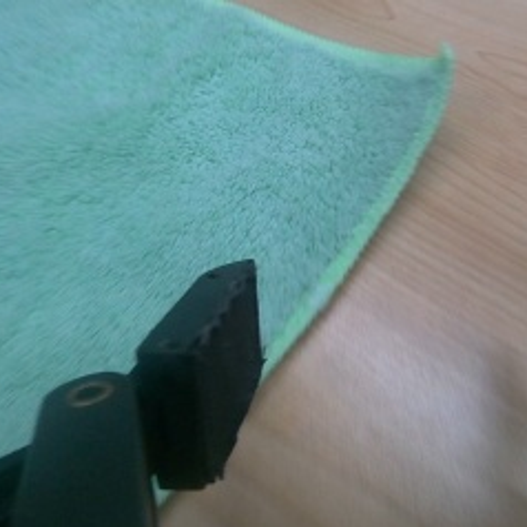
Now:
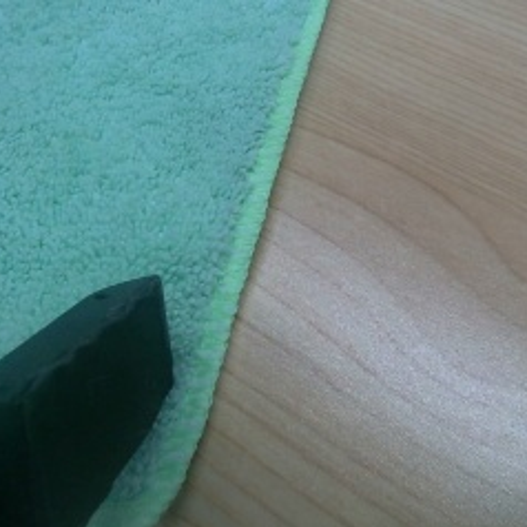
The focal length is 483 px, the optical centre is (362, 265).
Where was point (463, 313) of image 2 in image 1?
out of view
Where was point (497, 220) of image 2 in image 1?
out of view
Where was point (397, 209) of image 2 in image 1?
out of view
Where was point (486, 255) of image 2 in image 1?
out of view
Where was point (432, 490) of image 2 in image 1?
out of view
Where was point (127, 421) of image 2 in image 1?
on the gripper
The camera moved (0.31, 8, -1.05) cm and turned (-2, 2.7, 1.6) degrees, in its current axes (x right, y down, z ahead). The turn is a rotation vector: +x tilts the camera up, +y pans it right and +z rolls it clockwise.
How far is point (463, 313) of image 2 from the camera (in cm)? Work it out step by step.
In image 1: out of view, so can't triangulate
Depth by eye ≈ 10.2 cm
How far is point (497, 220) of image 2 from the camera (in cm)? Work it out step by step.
In image 1: out of view, so can't triangulate
Depth by eye ≈ 11.1 cm
